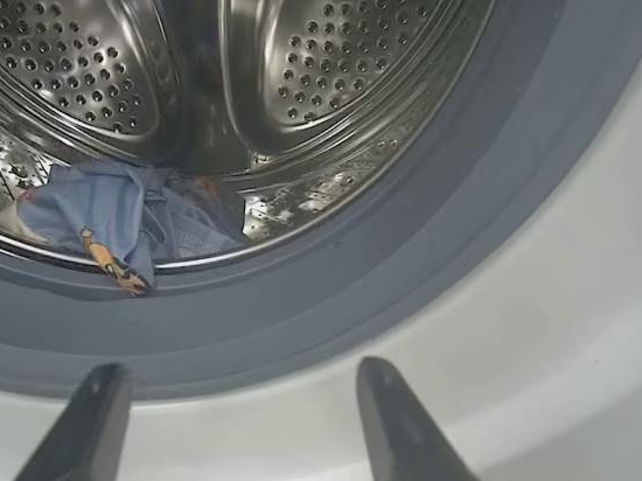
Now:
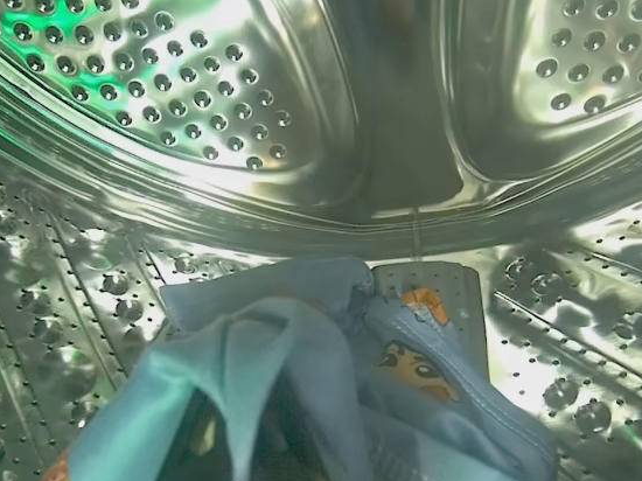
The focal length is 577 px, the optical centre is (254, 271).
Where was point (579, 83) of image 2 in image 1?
[300, 103]
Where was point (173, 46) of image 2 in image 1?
[87, 44]
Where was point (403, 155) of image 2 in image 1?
[210, 133]
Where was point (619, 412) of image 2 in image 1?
hidden
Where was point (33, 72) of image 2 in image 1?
out of view
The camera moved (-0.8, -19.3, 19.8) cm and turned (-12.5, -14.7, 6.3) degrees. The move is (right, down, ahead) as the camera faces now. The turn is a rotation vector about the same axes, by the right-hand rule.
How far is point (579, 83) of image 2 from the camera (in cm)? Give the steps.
In image 1: (300, 103)
Lens distortion: small
With the camera's turn undone = (300, 103) rotated by (12.5, 14.7, -6.3) degrees = (439, -74)
Disparity in y = -74 − 83 = -157 px
Pixels from centre = -74 − 271 = -345 px
Depth = (focal length × move down − pixels from centre × move ahead) ÷ disparity = (577 × (-19.3) − (-345) × 19.8) ÷ (-157) = (-11136.1 − (-6831)) ÷ (-157) = -4305.1 ÷ (-157) = 27.4 cm
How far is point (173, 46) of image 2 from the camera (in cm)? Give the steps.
In image 1: (87, 44)
Lens distortion: small
With the camera's turn undone = (87, 44) rotated by (12.5, 14.7, -6.3) degrees = (198, -88)
Disparity in y = -88 − 46 = -134 px
Pixels from centre = -88 − 271 = -359 px
Depth = (focal length × move down − pixels from centre × move ahead) ÷ disparity = (577 × (-19.3) − (-359) × 19.8) ÷ (-134) = (-11136.1 − (-7108.2)) ÷ (-134) = -4027.9 ÷ (-134) = 30.1 cm
